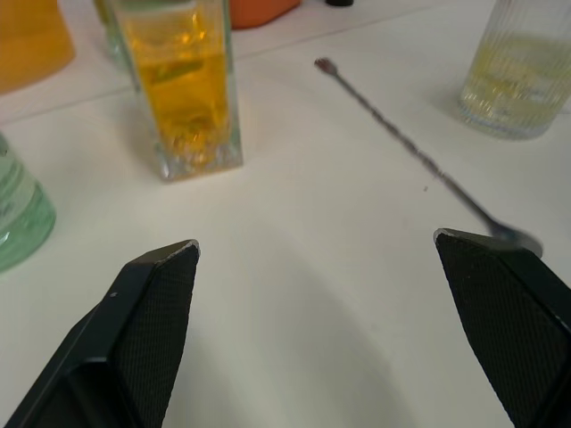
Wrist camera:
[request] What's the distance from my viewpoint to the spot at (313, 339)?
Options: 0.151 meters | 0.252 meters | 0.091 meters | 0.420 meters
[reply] 0.151 meters
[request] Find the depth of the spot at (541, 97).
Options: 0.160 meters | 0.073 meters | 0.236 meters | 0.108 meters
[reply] 0.236 meters
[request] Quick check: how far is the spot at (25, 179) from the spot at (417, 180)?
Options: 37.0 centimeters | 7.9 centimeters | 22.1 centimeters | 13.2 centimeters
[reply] 22.1 centimeters
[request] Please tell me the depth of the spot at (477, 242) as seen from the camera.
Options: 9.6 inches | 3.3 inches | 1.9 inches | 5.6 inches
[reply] 3.3 inches
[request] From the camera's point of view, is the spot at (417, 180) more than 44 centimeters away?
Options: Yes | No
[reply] No
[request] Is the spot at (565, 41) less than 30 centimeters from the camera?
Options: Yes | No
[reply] Yes
